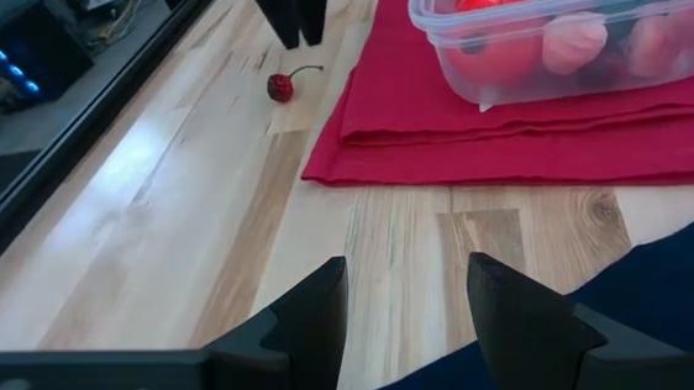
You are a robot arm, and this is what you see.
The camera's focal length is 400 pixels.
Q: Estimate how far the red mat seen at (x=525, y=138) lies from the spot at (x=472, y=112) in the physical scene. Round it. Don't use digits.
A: four centimetres
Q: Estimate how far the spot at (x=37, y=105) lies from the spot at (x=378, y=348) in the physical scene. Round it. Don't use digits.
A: three hundred forty-eight centimetres
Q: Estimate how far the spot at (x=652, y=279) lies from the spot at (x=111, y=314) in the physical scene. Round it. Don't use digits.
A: twenty-seven centimetres
